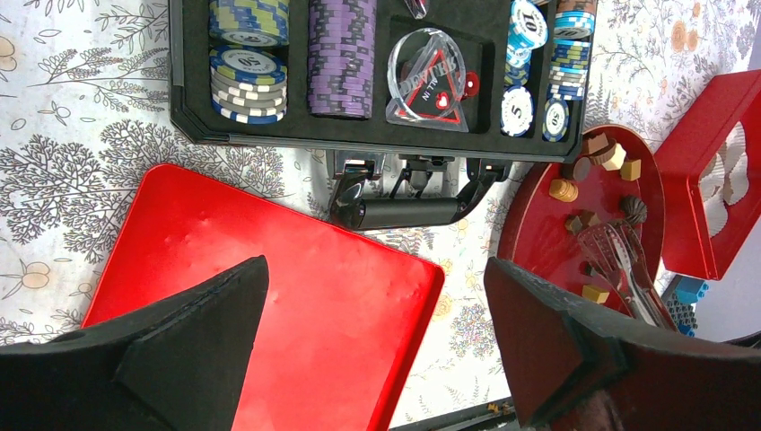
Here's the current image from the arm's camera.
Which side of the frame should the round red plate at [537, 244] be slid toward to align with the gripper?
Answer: left
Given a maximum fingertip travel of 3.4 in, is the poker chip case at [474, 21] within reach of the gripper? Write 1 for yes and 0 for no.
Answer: 0
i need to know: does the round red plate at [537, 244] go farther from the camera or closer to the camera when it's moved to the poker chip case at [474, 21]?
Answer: closer
